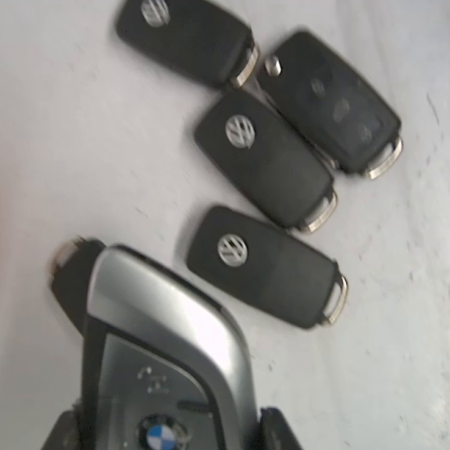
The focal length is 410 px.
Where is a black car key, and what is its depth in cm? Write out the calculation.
Location: (244, 136)
Edges: (213, 107), (326, 219)
Apparent span = sqrt((326 - 213)^2 + (219 - 107)^2) = 159 px
Actual span ≈ 6.8 cm
Depth = focal length * actual span / apparent span = 410 * 6.8 / 159 = 17.5 cm
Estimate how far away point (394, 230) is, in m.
0.18
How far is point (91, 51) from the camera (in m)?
0.21
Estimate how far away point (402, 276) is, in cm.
17.9
